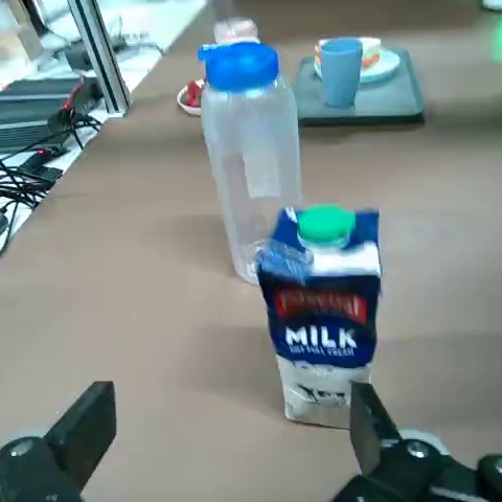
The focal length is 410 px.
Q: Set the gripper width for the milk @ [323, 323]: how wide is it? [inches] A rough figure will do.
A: 3 inches wide.
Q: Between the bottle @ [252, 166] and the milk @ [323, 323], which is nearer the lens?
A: Looks like the milk.
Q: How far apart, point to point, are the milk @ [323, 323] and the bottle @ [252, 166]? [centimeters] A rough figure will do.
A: It's about 18 centimeters.
